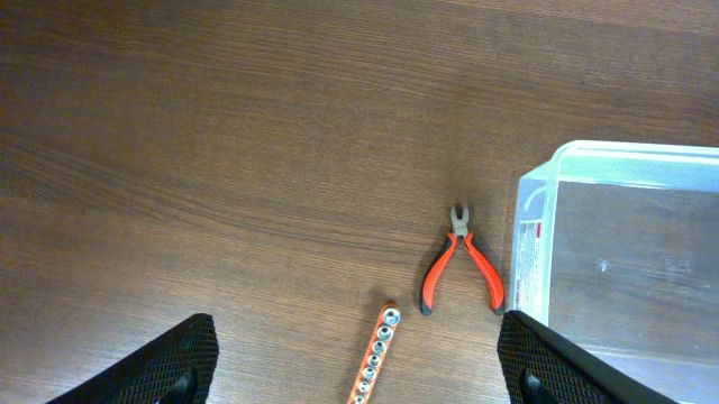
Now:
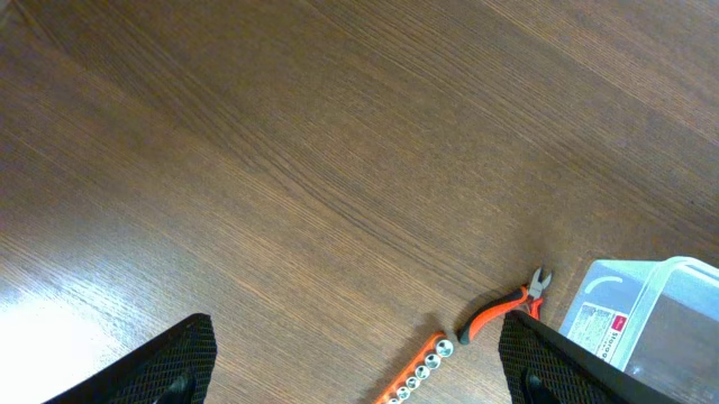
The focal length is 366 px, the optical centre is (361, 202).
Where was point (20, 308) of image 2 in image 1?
out of view
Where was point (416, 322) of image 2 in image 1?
[362, 302]
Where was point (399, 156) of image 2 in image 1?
[288, 155]
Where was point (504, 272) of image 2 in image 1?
[428, 222]
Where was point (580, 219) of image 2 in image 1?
[480, 143]
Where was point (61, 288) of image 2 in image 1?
[36, 395]
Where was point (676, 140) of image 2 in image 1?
[545, 31]
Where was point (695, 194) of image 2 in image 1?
[584, 74]
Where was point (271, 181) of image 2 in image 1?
[182, 225]
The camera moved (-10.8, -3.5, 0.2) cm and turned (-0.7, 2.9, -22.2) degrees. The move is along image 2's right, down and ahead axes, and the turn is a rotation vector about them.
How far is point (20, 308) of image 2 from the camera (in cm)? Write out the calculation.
Match in image 1: out of view, so can't triangulate
Estimated depth ≈ 35.1 cm
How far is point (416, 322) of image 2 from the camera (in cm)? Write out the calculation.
Match in image 1: (362, 302)
Lens distortion: small
Corrected for the turn = (362, 302) rotated by (0.7, -2.9, 22.2) degrees = (307, 287)
Disparity in x = 307 − 416 = -109 px
Pixels from centre = 307 − 361 = -54 px
Depth = (focal length × move right − pixels from centre × move ahead) / disparity = (366 × (-10.8) − (-54) × 0.2) / (-109) = (-3952.8 − (-10.8)) / (-109) = -3942 / (-109) = 36.2 cm
